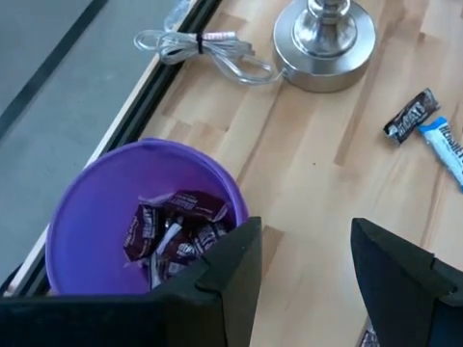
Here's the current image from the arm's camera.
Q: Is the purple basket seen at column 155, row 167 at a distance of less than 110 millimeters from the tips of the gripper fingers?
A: No
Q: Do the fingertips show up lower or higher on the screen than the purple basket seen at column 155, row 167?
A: Lower
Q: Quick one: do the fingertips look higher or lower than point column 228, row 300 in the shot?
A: Higher
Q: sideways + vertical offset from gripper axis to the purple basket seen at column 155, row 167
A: Left by 122 millimeters, then down by 33 millimeters
